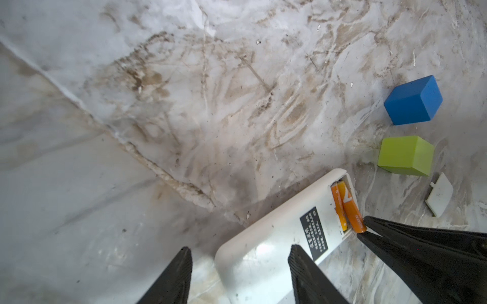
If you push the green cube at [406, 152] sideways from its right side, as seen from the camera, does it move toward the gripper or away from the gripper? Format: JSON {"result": "toward the gripper"}
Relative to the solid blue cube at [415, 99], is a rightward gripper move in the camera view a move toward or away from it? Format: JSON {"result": "toward"}
